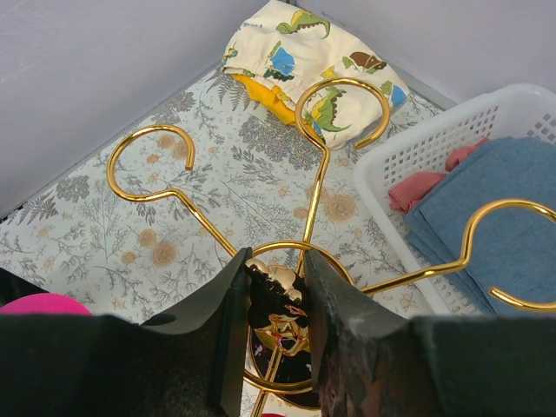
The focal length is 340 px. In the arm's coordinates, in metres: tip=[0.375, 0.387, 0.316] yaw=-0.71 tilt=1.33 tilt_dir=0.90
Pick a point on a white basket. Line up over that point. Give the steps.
White basket: at (519, 110)
Going straight down, the gripper lands at: (316, 334)
Offset right in the picture ≈ 0.268 m
Offset up in the picture ≈ 0.249 m
Picture right, in the arm's axes = (cos(yaw), sin(yaw)) = (cos(-0.71), sin(-0.71)) = (0.758, -0.652)
Picture up, in the arm's axes = (-sin(yaw), cos(yaw)) = (0.652, 0.758)
Move = offset right × picture right + offset up × picture up = 0.268 × (0.758, -0.652) + 0.249 × (0.652, 0.758) = (0.365, 0.014) m
Target = tip + move = (0.375, 0.387) + (0.365, 0.014) = (0.740, 0.401) m
Distance to move = √(0.365² + 0.014²) = 0.365 m
Lined up before moving (within 0.02 m)? 0.365 ≥ 0.02, so no
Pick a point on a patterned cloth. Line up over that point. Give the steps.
Patterned cloth: at (122, 256)
Going straight down, the gripper lands at: (316, 334)
Offset right in the picture ≈ -0.283 m
Offset up in the picture ≈ 0.113 m
Picture right, in the arm's axes = (cos(yaw), sin(yaw)) = (cos(-0.71), sin(-0.71)) = (0.758, -0.652)
Picture up, in the arm's axes = (-sin(yaw), cos(yaw)) = (0.652, 0.758)
Move = offset right × picture right + offset up × picture up = -0.283 × (0.758, -0.652) + 0.113 × (0.652, 0.758) = (-0.141, 0.270) m
Target = tip + move = (0.375, 0.387) + (-0.141, 0.270) = (0.234, 0.657) m
Distance to move = √((-0.141)² + 0.270²) = 0.305 m
Lined up before moving (within 0.02 m)? 0.305 ≥ 0.02, so no
